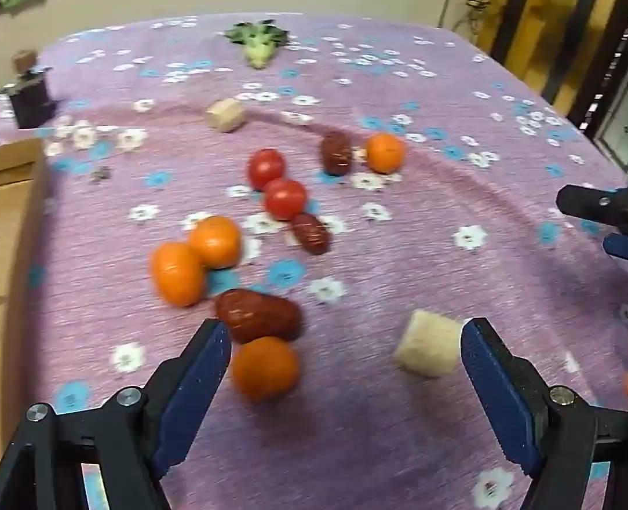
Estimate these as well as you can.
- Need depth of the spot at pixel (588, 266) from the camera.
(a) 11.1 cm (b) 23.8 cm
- (b) 23.8 cm
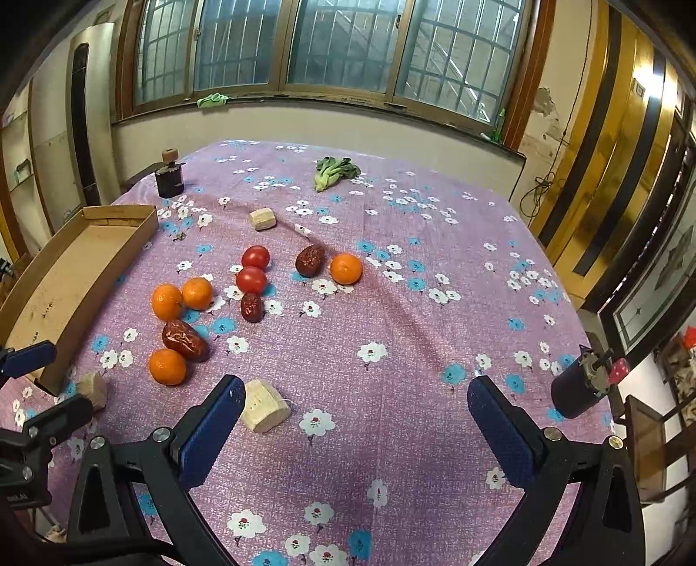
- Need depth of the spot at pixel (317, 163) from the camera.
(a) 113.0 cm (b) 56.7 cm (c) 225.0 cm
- (b) 56.7 cm
